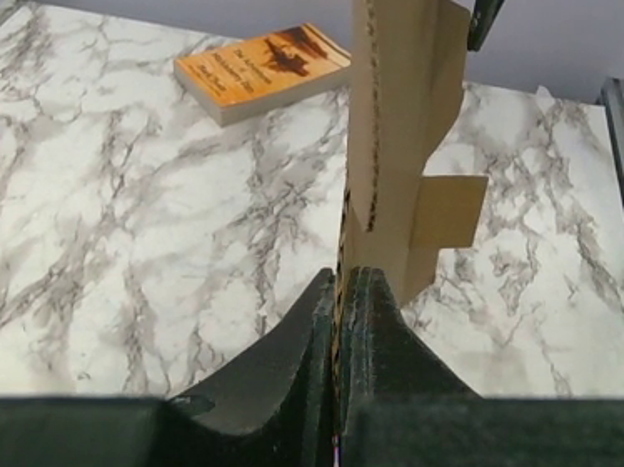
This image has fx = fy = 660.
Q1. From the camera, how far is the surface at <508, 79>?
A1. 79.7 centimetres

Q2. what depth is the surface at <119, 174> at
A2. 61.7 centimetres

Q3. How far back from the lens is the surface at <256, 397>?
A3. 7.9 centimetres

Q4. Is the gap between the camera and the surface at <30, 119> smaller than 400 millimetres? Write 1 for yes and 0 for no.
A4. 0

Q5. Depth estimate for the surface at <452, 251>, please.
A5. 57.2 centimetres

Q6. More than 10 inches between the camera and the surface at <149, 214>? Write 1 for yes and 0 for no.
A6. 1

